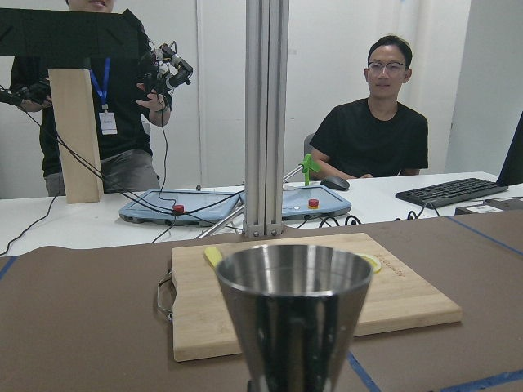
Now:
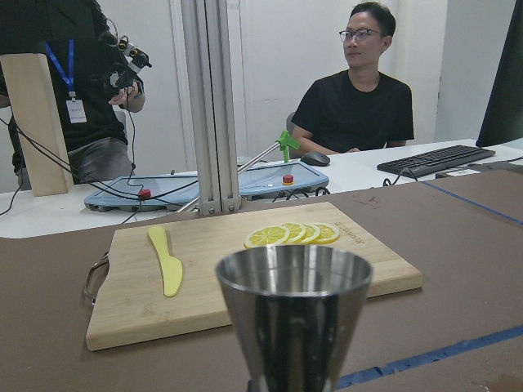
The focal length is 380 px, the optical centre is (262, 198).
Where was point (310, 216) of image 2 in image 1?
[349, 245]
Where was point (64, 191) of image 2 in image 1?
[96, 200]
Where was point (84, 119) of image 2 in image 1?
[115, 131]
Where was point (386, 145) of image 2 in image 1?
[400, 173]
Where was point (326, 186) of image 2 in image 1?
[350, 212]
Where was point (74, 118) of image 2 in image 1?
[106, 129]
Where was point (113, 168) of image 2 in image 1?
[140, 179]
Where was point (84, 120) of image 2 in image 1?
[115, 132]
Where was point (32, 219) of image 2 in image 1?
[69, 226]
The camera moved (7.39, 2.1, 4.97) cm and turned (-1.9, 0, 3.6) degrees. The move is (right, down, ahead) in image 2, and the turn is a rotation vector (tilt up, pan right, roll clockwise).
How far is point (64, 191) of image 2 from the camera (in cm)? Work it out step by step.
In image 1: (96, 200)
Lens distortion: small
With the camera's turn undone = (96, 200) rotated by (1.9, 0, -3.6) degrees = (96, 198)
Parallax in x = 96 − 64 = 32 px
Pixels from centre = 96 − 262 = -166 px
Depth = (focal length × move right − pixels from centre × move ahead) / parallax = (380 × 7.39 − (-166) × 4.97) / 32 = (2808.2 − (-825.02)) / 32 = 3633.22 / 32 = 113.5 cm
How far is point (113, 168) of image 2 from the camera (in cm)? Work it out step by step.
In image 1: (140, 179)
Lens distortion: small
With the camera's turn undone = (140, 179) rotated by (1.9, 0, -3.6) degrees = (138, 174)
Parallax in x = 138 − 113 = 25 px
Pixels from centre = 138 − 262 = -124 px
Depth = (focal length × move right − pixels from centre × move ahead) / parallax = (380 × 7.39 − (-124) × 4.97) / 25 = (2808.2 − (-616.28)) / 25 = 3424.48 / 25 = 137.0 cm
